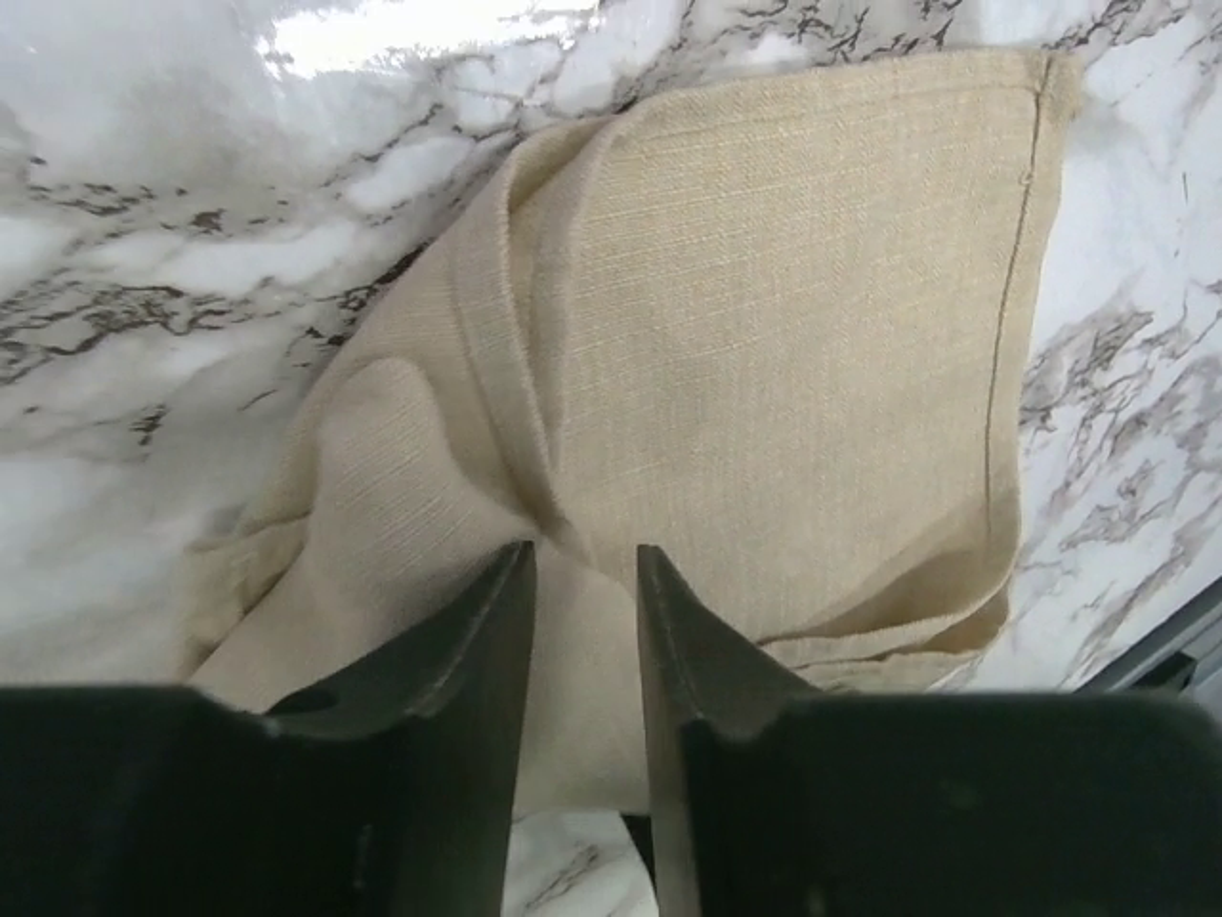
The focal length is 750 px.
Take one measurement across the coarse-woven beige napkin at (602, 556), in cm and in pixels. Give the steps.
Physical size ≈ 15.1 cm
Edge pixels: (570, 805), (663, 97)
Size in the image = sqrt((663 - 570)^2 + (805 - 97)^2) = 714 px
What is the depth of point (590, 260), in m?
0.16
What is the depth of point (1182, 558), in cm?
40.5
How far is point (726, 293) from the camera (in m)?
0.18
